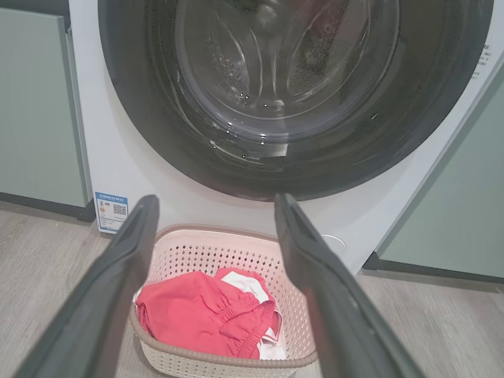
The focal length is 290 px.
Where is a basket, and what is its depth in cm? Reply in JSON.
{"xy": [226, 367], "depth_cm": 41.1}
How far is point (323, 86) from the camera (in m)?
0.456
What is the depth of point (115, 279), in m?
0.071
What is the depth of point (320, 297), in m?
0.068
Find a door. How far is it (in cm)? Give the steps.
Pixel: (441, 80)
Endpoints: (111, 80), (468, 80)
Size in pixels = 468 - 111 = 357 px
Real size ~ 48.8 cm
Depth = focal length * real size / size in pixels = 290 * 48.8 / 357 = 39.6 cm
